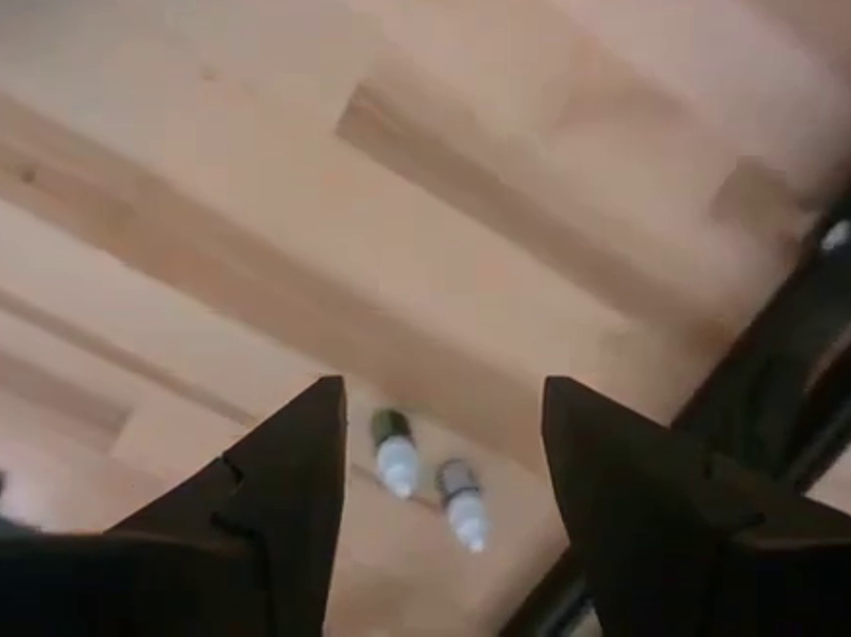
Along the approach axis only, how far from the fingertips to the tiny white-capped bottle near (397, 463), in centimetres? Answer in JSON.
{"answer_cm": 12.7}

